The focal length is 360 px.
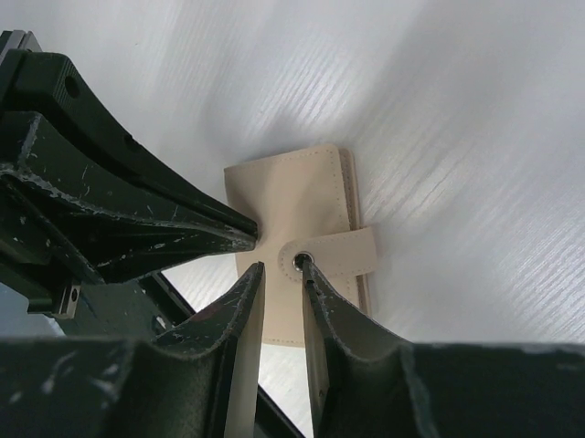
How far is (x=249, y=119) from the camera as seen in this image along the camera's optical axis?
0.214 metres

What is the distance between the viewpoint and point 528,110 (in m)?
0.145

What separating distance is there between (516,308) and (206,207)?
148mm

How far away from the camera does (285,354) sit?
0.219m

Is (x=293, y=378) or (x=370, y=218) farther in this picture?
(x=293, y=378)

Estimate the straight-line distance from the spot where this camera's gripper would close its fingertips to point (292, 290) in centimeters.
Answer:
4.7

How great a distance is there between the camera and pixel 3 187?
10.9 cm

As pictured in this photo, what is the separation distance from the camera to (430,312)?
6.83 inches

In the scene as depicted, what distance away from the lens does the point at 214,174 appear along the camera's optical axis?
23.1cm

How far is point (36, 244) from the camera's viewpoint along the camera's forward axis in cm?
12.9

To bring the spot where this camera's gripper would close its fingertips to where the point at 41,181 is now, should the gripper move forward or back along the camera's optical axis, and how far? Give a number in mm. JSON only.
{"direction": "back", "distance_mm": 41}

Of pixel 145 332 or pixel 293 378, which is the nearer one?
pixel 293 378

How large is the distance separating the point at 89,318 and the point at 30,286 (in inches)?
7.34

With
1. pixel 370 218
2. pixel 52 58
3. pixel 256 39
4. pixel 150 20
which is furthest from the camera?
pixel 150 20

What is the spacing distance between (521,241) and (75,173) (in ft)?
0.576

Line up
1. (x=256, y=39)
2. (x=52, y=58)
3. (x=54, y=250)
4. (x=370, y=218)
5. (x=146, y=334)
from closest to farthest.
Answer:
(x=52, y=58) → (x=54, y=250) → (x=370, y=218) → (x=256, y=39) → (x=146, y=334)

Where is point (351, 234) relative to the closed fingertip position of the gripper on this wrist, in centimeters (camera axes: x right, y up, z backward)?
(3.2, 1.4, -2.2)

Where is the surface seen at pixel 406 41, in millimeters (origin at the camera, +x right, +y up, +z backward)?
(53, 84, -165)

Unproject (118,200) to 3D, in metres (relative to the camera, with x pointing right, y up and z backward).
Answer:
(-0.067, 0.008, -0.137)

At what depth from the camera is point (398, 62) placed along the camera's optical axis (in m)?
0.168

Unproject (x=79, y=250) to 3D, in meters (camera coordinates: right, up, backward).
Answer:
(-0.090, -0.012, -0.149)

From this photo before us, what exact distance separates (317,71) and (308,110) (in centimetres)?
2.0

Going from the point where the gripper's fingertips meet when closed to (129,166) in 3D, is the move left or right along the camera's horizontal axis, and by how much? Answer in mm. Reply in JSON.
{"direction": "left", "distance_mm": 63}

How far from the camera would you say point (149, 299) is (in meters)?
0.275

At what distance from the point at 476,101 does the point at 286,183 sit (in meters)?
0.096

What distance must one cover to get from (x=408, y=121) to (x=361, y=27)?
0.053m
